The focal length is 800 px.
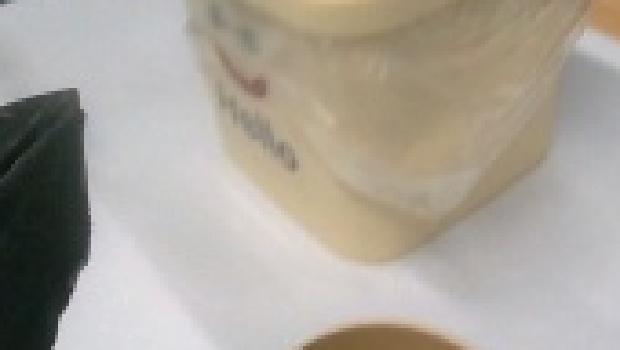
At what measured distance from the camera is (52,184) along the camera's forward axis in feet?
0.281

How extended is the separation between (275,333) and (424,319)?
6.6 cm

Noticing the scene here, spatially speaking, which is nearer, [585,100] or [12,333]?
[12,333]

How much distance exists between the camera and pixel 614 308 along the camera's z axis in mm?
351

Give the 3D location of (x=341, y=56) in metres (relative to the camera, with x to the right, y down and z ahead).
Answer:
(0.012, -0.044, 0.291)

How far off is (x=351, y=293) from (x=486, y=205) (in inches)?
3.42

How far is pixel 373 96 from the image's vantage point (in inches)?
11.65

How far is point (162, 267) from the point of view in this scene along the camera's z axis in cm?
39.3

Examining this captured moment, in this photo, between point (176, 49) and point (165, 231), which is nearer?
point (165, 231)

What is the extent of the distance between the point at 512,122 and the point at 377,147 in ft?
0.207

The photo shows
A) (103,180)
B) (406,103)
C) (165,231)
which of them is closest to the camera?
(406,103)

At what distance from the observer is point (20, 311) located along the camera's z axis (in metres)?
0.080

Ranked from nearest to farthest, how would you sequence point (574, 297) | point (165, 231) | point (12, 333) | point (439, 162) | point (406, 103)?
point (12, 333)
point (406, 103)
point (439, 162)
point (574, 297)
point (165, 231)

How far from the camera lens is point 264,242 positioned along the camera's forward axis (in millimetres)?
401

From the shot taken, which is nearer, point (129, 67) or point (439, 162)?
point (439, 162)

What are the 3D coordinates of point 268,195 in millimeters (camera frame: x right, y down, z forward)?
(-22, 10, 422)

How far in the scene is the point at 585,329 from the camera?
34.4 cm

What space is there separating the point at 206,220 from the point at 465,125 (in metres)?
0.158

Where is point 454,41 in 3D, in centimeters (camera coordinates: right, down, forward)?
(5.6, -5.2, 30.5)

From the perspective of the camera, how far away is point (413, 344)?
25.4 centimetres

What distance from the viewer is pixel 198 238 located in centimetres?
40.7

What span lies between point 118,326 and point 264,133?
0.111 m
